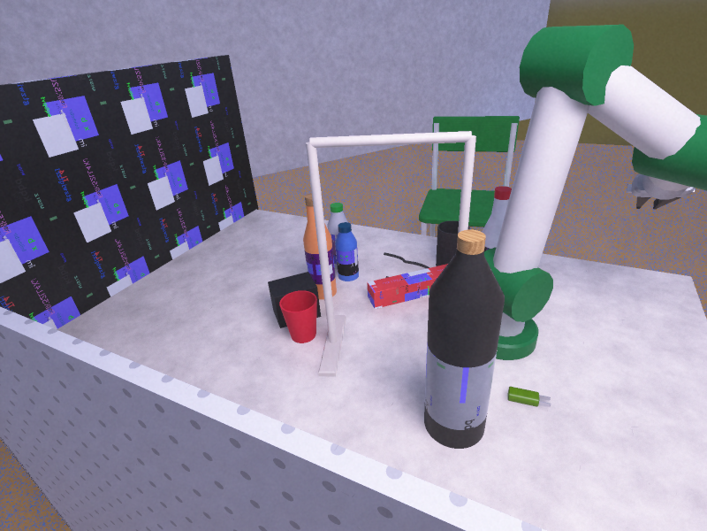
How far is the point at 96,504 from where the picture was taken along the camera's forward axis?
2.346ft

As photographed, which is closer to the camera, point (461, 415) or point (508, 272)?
point (461, 415)

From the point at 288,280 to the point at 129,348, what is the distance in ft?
1.10

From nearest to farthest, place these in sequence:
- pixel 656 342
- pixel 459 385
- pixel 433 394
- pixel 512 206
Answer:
1. pixel 459 385
2. pixel 433 394
3. pixel 512 206
4. pixel 656 342

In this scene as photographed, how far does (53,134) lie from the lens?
2.627ft

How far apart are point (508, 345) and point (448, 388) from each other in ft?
0.74

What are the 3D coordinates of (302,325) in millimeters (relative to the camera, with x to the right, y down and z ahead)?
(-94, 110, 757)

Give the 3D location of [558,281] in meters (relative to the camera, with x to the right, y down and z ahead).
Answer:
(0.456, 0.036, 0.909)

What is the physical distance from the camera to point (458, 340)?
0.48 m

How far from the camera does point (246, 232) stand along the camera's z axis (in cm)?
123.5

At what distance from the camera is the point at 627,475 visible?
1.728ft

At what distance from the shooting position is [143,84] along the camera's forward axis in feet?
3.11

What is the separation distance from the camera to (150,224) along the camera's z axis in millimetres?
1032

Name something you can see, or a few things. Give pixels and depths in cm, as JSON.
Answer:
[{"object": "box", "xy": [402, 287], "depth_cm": 85.9}, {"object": "bottle", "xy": [346, 253], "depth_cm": 92.6}, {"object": "cup", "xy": [301, 319], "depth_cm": 74.8}]

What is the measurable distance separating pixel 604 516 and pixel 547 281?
1.060ft

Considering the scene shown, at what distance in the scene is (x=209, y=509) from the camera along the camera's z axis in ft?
1.47

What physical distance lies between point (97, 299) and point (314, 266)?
51.7 centimetres

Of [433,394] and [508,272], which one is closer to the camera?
[433,394]
